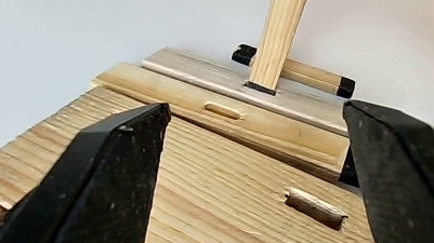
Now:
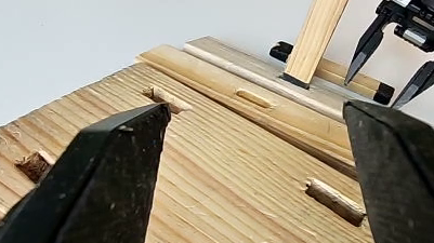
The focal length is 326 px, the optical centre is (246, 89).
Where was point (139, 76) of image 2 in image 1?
[98, 102]
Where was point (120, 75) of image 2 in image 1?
[78, 103]
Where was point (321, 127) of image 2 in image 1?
[293, 132]
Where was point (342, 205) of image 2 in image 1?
[321, 210]
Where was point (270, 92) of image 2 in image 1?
[237, 102]
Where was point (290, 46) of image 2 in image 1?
[252, 50]
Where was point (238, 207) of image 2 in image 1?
[222, 231]
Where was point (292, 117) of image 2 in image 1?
[262, 124]
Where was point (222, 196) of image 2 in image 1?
[204, 221]
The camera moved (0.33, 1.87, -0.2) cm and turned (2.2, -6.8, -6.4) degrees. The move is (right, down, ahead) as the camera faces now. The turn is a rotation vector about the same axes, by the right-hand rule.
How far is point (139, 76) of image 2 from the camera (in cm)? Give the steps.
Same point in image 1: (98, 102)
Lens distortion: small
With the camera's turn undone = (98, 102) rotated by (-2.2, 6.8, 6.4) degrees = (141, 100)
Disparity in y = 100 - 76 = 24 px
Pixels from centre = 100 - 89 = 11 px
Depth = (focal length × move down - pixels from centre × move ahead) / disparity = (326 × 1.87 - 11 × (-0.2)) / 24 = (609.62 - (-2.2)) / 24 = 611.82 / 24 = 25.5 cm
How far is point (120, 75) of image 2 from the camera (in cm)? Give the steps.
Same point in image 1: (78, 103)
Lens distortion: small
With the camera's turn undone = (78, 103) rotated by (-2.2, 6.8, 6.4) degrees = (123, 99)
Disparity in y = 99 - 75 = 24 px
Pixels from centre = 99 - 89 = 10 px
Depth = (focal length × move down - pixels from centre × move ahead) / disparity = (326 × 1.87 - 10 × (-0.2)) / 24 = (609.62 - (-2)) / 24 = 611.62 / 24 = 25.5 cm
